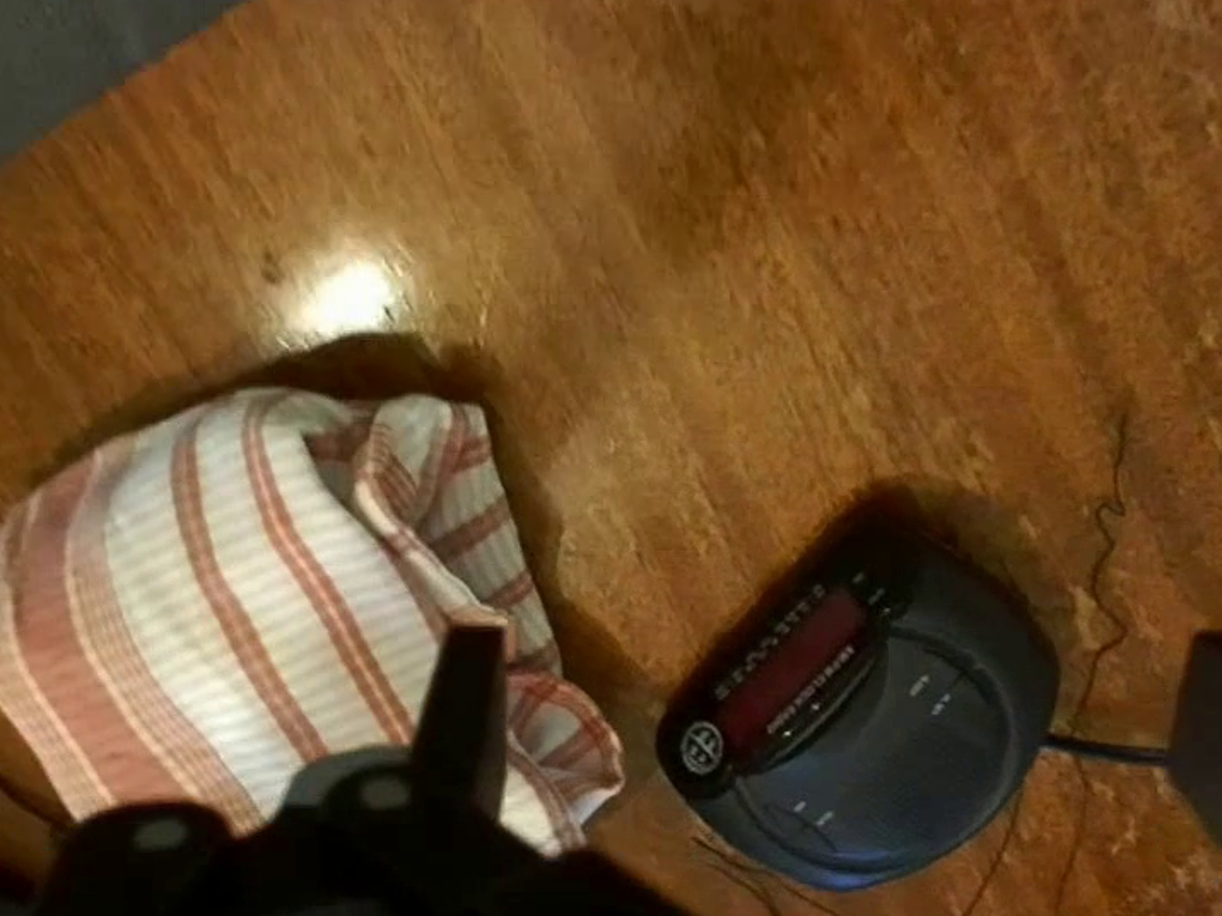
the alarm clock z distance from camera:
429 mm
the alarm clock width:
133 mm
